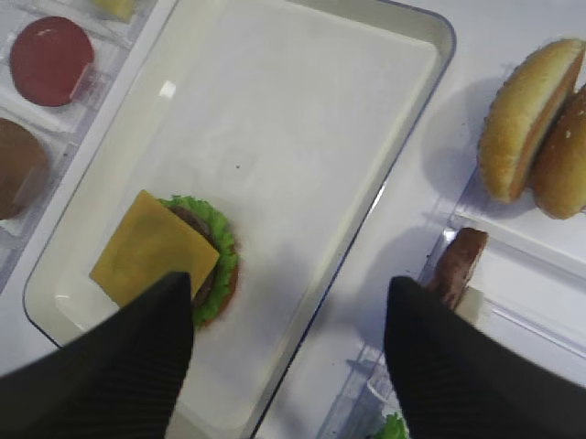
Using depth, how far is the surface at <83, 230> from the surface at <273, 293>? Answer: 20.0 cm
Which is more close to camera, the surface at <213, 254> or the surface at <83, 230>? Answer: the surface at <213, 254>
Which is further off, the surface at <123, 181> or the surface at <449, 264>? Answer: the surface at <123, 181>
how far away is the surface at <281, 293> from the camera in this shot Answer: 34.6 cm
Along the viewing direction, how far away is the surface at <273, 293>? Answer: 34.8 cm
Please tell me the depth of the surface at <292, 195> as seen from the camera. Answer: 35.9 cm
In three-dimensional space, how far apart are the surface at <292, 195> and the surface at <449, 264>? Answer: 16.1 cm
